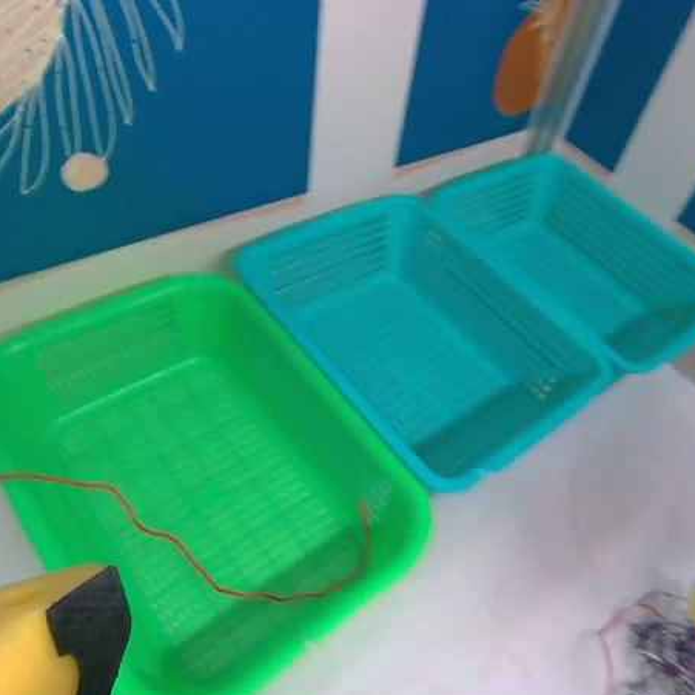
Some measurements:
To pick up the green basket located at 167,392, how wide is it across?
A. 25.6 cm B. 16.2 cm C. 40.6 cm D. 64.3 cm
A
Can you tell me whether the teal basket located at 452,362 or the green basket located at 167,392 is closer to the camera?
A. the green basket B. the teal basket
A
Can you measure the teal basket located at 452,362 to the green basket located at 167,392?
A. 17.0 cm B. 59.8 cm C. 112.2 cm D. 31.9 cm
D
